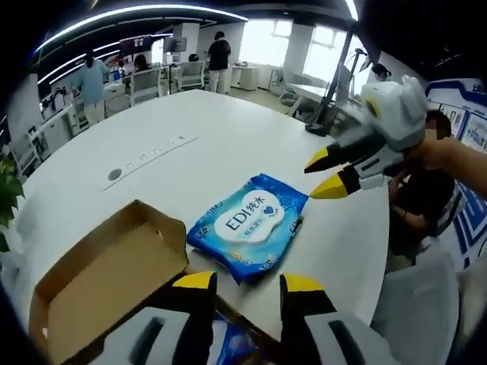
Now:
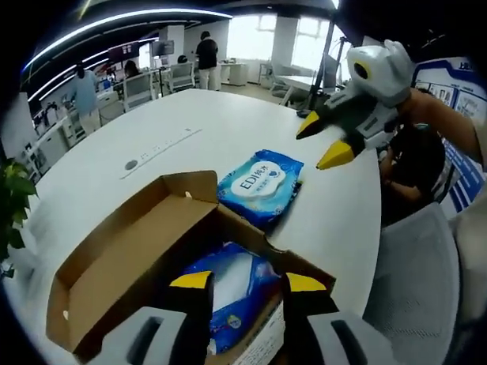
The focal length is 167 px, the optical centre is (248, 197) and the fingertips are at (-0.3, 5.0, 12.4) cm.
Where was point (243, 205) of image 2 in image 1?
[225, 255]
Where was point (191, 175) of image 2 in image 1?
[162, 218]
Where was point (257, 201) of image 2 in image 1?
[244, 247]
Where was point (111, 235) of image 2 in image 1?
[85, 260]
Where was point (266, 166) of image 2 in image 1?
[261, 198]
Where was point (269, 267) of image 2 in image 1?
[247, 339]
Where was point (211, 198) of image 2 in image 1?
[180, 252]
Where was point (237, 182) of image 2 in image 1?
[223, 218]
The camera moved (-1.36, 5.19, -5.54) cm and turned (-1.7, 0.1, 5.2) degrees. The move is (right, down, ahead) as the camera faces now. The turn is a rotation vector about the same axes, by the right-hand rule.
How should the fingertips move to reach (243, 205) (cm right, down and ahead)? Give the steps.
Match in image 1: (225, 255)
Lens distortion: small
Without the rotation = (225, 255) rotated by (1.7, -0.1, -5.2) degrees = (230, 251)
Disparity in y = 251 - 205 = 46 px
Pixels from centre = 251 - 197 = 54 px
Depth = (focal length * move down - pixels from centre * move ahead) / disparity = (167 * 5.19 - 54 * (-5.54)) / 46 = (866.73 - (-299.16)) / 46 = 1165.89 / 46 = 25.3 cm
Right of the camera: about -0.9 cm
Down from the camera: about 1.3 cm
From the fingertips = (right, down, depth) - fingertips = (-0.9, 1.3, 25.3) - (-0.3, 5.0, 12.4) = (-0.6, -3.7, 12.9) cm
If I closed now, would that point be between the fingertips? no
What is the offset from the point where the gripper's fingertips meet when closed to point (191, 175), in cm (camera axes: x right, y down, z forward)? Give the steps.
Match in image 1: (162, 218)
Lens distortion: small
Without the rotation = (162, 218) rotated by (1.7, -0.1, -5.2) degrees = (164, 221)
Disparity in y = 221 - 175 = 46 px
Pixels from centre = 221 - 197 = 24 px
Depth = (focal length * move down - pixels from centre * move ahead) / disparity = (167 * 5.19 - 24 * (-5.54)) / 46 = (866.73 - (-132.96)) / 46 = 999.69 / 46 = 21.7 cm
Right of the camera: about -7.8 cm
Down from the camera: about -2.9 cm
From the fingertips = (right, down, depth) - fingertips = (-7.8, -2.9, 21.7) - (-0.3, 5.0, 12.4) = (-7.5, -7.9, 9.3) cm
If I closed now, would that point be between the fingertips? no
